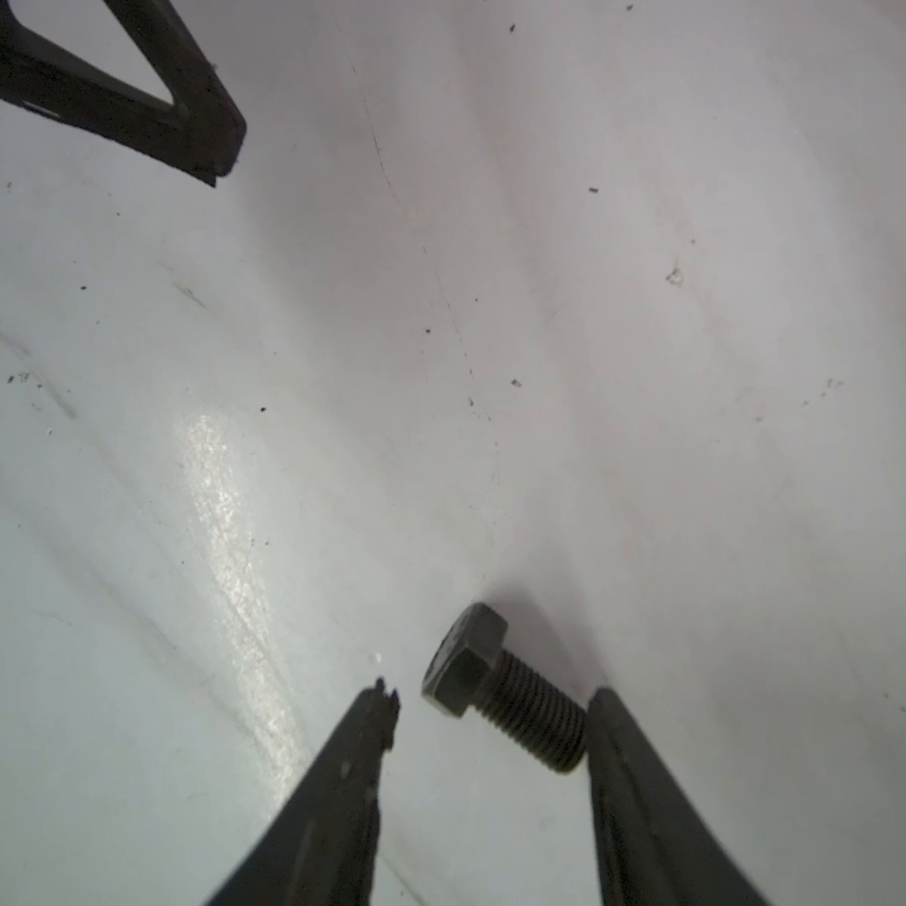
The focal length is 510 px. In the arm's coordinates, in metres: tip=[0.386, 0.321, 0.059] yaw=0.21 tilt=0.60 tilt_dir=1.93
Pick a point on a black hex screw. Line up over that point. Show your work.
Black hex screw: at (501, 695)
Where the gripper would land: (486, 678)
Gap right in the image ≈ 0.004 m
Gap up in the image ≈ -0.006 m
Image right, in the arm's axes = (cos(yaw), sin(yaw)) = (cos(0.21), sin(0.21)) = (0.978, 0.208)
Image up, in the arm's axes = (-sin(yaw), cos(yaw)) = (-0.208, 0.978)
Move = gap right · image right + gap up · image up = 0.004 · (0.978, 0.208) + (-0.006) · (-0.208, 0.978) = (0.005, -0.005) m
New position = tip + move = (0.386, 0.321) + (0.005, -0.005) = (0.391, 0.316) m
Distance to move = √(0.005² + (-0.005)²) = 0.007 m
Lined up before moving (within 0.02 m)? 0.007 < 0.02, so yes
